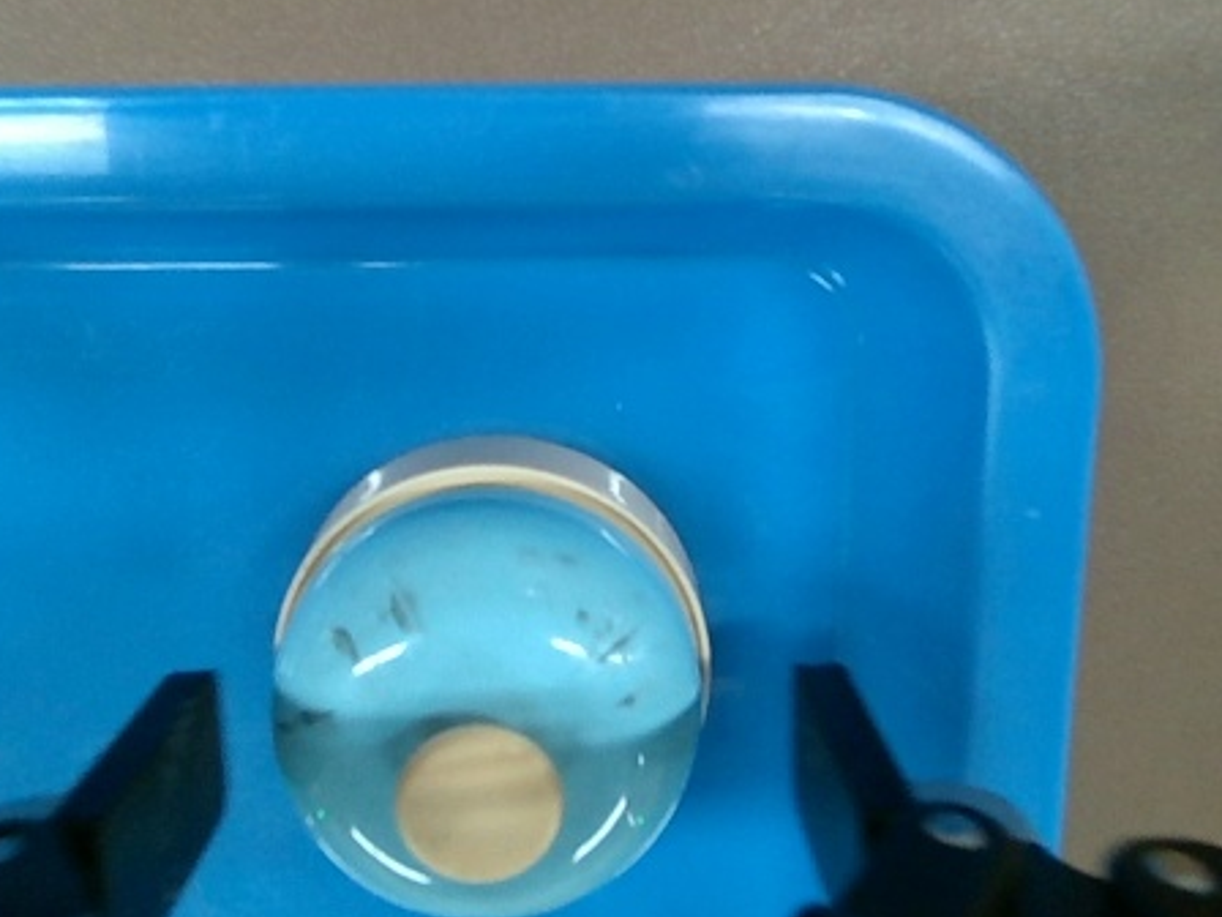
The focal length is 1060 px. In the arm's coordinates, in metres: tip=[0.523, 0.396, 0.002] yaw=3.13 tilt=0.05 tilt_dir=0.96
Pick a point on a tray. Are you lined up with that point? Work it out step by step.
Tray: at (53, 358)
Going straight down, the gripper lands at: (506, 694)
Offset right in the picture ≈ -0.067 m
Offset up in the picture ≈ 0.053 m
Picture right, in the arm's axes = (cos(yaw), sin(yaw)) = (cos(3.13), sin(3.13)) = (-1.000, 0.012)
Picture up, in the arm's axes = (-sin(yaw), cos(yaw)) = (-0.012, -1.000)
Move = offset right · picture right + offset up · picture up = -0.067 · (-1.000, 0.012) + 0.053 · (-0.012, -1.000) = (0.066, -0.054) m
New position = tip + move = (0.523, 0.396) + (0.066, -0.054) = (0.589, 0.342) m
Length of the move = √(0.066² + (-0.054)²) = 0.085 m
Lined up (within 0.02 m)? 0.085 ≥ 0.02, so no
